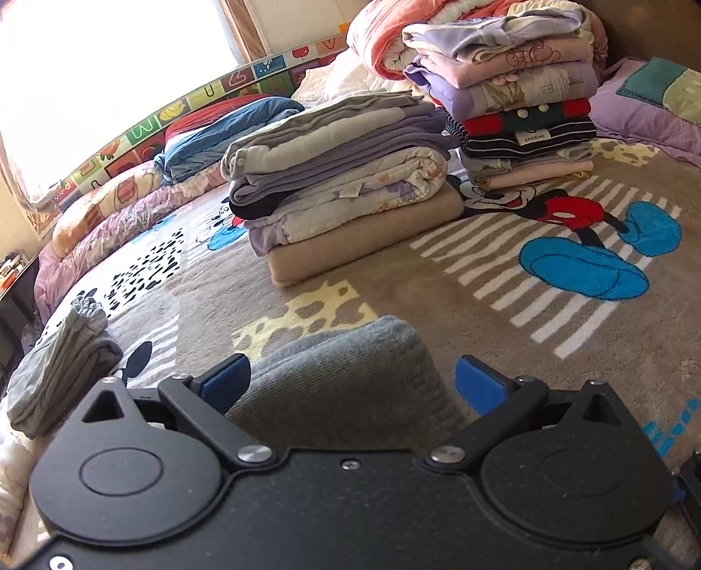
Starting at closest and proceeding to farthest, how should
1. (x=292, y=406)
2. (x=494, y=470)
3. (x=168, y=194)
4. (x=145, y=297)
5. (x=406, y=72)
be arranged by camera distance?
1. (x=494, y=470)
2. (x=292, y=406)
3. (x=406, y=72)
4. (x=145, y=297)
5. (x=168, y=194)

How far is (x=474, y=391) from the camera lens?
117 mm

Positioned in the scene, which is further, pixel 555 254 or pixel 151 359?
pixel 151 359

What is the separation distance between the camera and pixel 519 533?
3.6 cm

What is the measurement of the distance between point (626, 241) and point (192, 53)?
72.10 inches

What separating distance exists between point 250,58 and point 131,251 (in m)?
1.12

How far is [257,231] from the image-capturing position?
1.192 ft

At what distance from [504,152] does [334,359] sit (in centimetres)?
34.3

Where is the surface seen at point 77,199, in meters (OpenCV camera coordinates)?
(-1.347, -0.409, 1.141)

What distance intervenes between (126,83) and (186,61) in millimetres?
333

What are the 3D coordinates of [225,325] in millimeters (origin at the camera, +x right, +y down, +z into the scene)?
(-146, 50, 357)

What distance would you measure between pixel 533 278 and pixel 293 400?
0.23m

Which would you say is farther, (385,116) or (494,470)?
(385,116)

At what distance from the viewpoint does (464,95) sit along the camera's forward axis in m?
0.30

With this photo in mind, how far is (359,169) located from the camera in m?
0.35

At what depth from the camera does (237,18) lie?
1.14 m

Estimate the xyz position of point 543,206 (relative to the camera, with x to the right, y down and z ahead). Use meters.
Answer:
(0.230, -0.092, 0.336)

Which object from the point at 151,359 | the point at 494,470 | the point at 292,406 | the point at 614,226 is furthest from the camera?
the point at 151,359

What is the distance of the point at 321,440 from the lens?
6.33 inches

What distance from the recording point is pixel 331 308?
0.32 meters

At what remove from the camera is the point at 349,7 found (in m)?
1.29

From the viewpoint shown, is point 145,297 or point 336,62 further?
point 336,62

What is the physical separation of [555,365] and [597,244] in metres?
0.16
